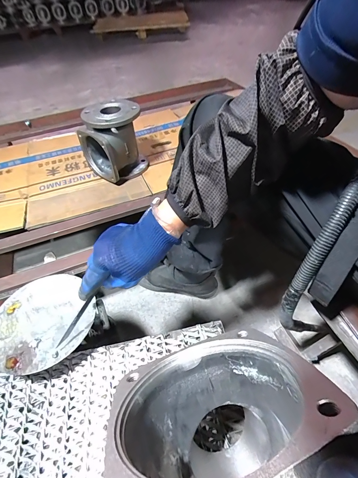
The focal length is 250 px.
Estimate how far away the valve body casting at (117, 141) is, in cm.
83.2
